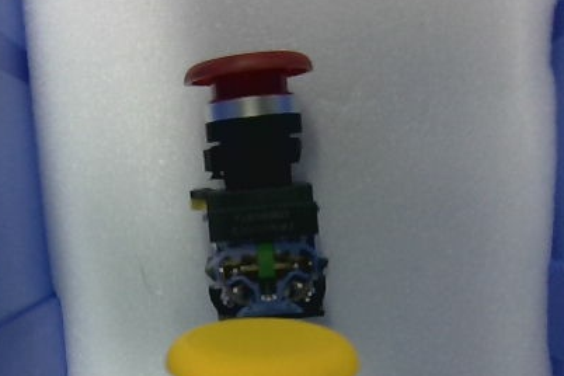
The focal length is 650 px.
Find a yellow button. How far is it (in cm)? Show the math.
Location: (235, 357)
Edges: (167, 358), (357, 358)
Size in pixels = 357 - 167 = 190 px
Actual size ≈ 4.2 cm
Distance from the camera = focal length × actual size / size in pixels = 650 × 4.2 / 190 = 14.4 cm
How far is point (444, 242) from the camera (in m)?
0.222
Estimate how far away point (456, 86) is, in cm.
21.5
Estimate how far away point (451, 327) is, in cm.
22.5
